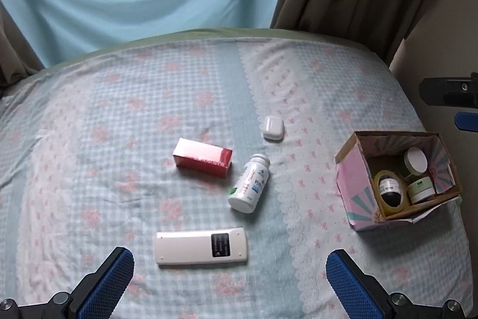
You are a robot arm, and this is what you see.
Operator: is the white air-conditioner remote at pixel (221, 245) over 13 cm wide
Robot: No
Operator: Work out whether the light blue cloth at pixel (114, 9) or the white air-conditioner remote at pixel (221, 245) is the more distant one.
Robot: light blue cloth
